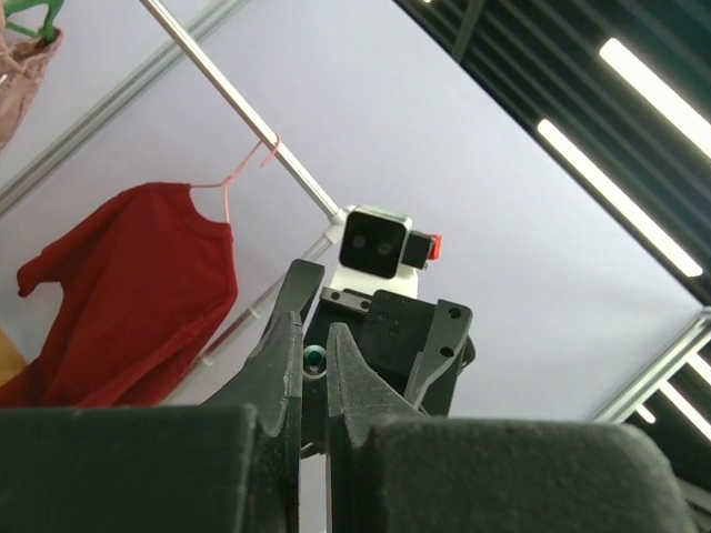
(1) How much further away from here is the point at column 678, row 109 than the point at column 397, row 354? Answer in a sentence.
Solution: Measured from the camera, the point at column 678, row 109 sits behind the point at column 397, row 354 by 165.6cm.
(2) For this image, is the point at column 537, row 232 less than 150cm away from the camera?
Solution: yep
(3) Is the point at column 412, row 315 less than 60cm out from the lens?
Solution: yep
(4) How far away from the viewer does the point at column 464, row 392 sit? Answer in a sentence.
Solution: The point at column 464, row 392 has a depth from the camera of 82.9cm.
